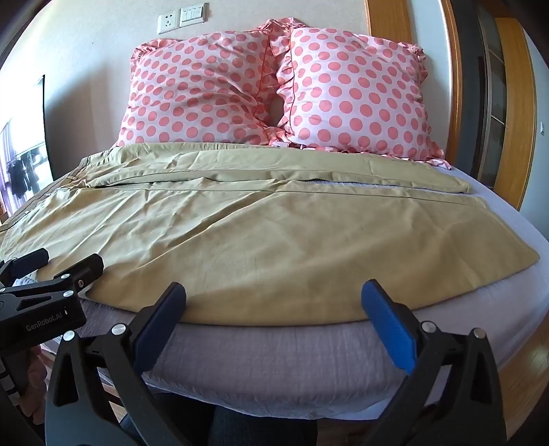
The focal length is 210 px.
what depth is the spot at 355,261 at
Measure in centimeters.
13.7 cm
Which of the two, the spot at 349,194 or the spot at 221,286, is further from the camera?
the spot at 349,194
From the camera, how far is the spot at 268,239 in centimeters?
16.3 cm
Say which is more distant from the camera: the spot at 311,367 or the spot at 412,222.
the spot at 412,222
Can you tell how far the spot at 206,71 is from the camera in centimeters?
41.9 cm
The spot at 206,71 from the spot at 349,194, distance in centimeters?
47.5 cm
